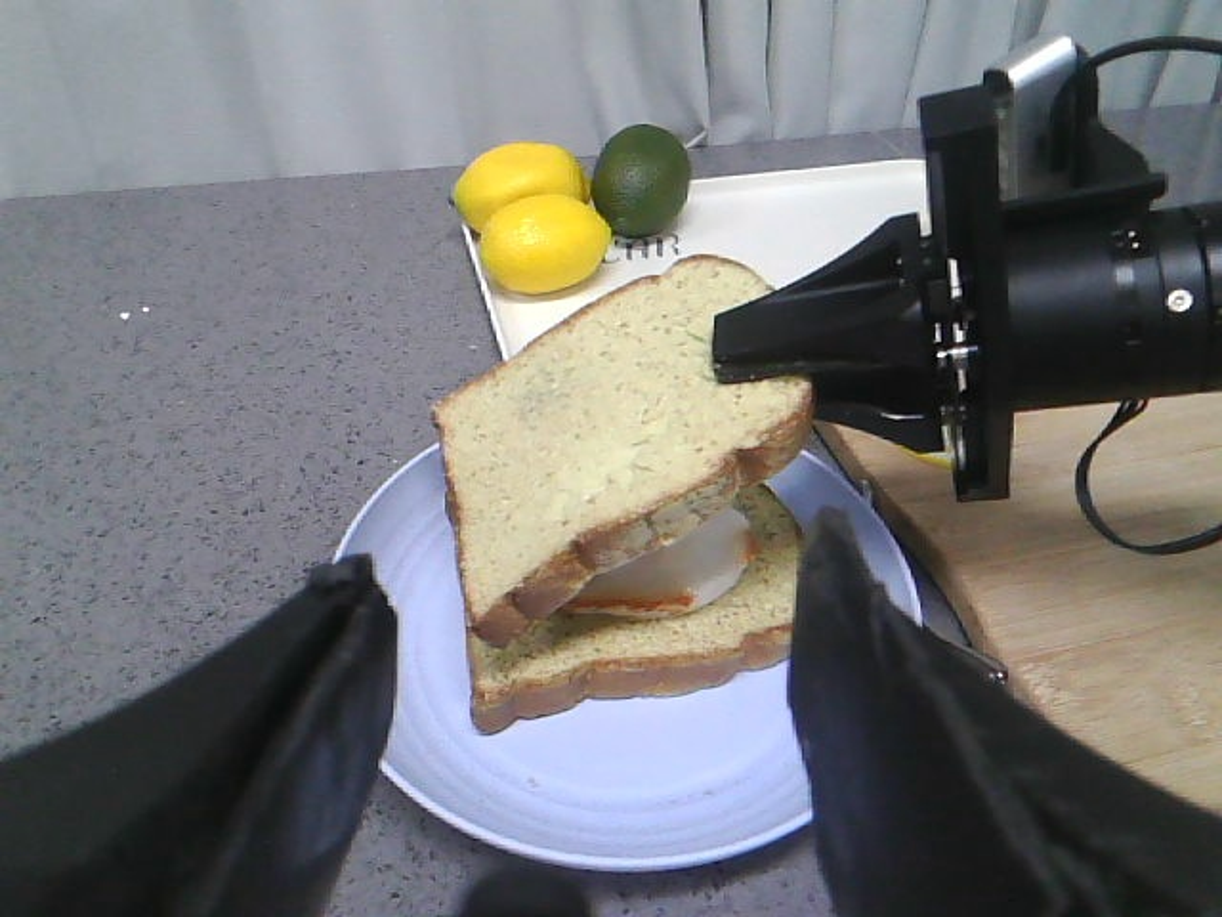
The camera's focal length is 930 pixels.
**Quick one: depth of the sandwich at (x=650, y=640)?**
34.5 cm

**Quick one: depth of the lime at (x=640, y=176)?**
60.1 cm

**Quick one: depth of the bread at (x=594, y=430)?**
31.6 cm

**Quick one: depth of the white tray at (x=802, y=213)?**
67.2 cm

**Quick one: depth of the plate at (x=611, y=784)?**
32.4 cm

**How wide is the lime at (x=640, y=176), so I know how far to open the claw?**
6.1 cm

